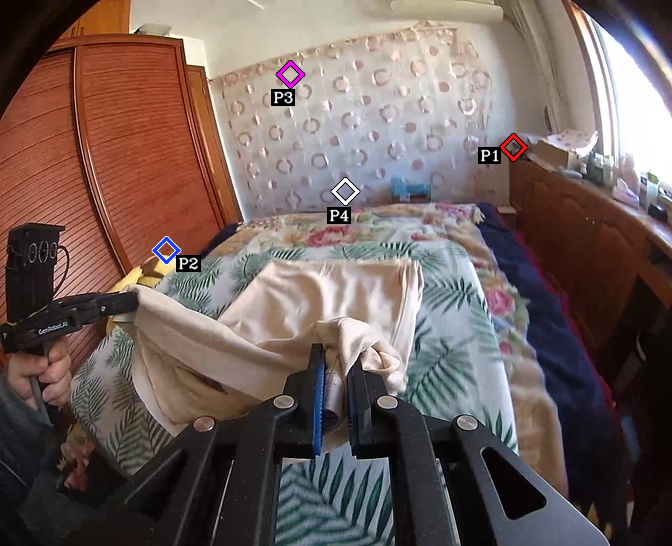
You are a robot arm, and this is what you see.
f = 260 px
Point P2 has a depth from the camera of 1.02 metres.
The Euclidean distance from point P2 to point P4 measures 1.49 metres.
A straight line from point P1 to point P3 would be 1.85 metres long.
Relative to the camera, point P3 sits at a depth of 1.55 metres.
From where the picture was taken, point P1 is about 1.46 metres away.
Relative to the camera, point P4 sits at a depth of 2.06 metres.
